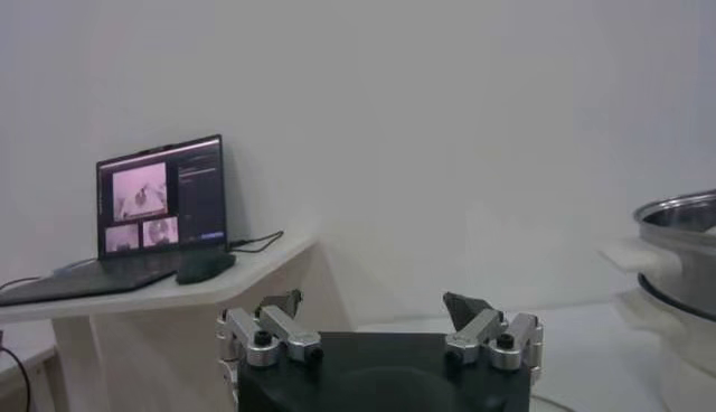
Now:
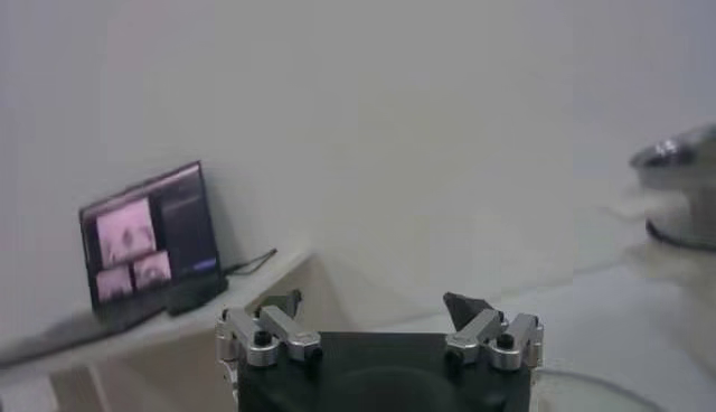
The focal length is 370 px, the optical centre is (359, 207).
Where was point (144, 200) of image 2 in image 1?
[162, 164]
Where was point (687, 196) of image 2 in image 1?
[681, 259]
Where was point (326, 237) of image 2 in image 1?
[331, 228]
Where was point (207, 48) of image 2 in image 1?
[245, 25]
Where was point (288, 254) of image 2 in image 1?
[293, 239]
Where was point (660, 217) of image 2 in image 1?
[652, 273]
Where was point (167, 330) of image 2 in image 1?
[173, 297]
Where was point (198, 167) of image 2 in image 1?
[219, 140]
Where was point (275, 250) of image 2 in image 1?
[282, 232]
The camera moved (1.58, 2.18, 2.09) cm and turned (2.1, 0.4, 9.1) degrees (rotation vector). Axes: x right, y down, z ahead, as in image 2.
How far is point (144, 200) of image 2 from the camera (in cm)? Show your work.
Match in image 1: (162, 164)
Lens distortion: small
Corrected for the turn = (162, 164) rotated by (-2.1, -0.4, -9.1) degrees = (156, 209)
Parallax in x = 156 − 144 = 12 px
Pixels from centre = 156 − 359 = -203 px
Depth = (focal length × move right − pixels from centre × move ahead) ÷ parallax = (370 × 1.58 − (-203) × 2.09) ÷ 12 = (584.6 − (-424.27)) ÷ 12 = 1008.87 ÷ 12 = 84.1 cm
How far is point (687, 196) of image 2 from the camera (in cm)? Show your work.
Match in image 1: (681, 259)
Lens distortion: small
Corrected for the turn = (681, 259) rotated by (-2.1, -0.4, -9.1) degrees = (683, 221)
Parallax in y = 221 − 196 = 25 px
Pixels from centre = 221 − 207 = 14 px
Depth = (focal length × move down − pixels from centre × move ahead) ÷ parallax = (370 × 2.18 − 14 × 2.09) ÷ 25 = (806.6 − 29.26) ÷ 25 = 777.34 ÷ 25 = 31.1 cm
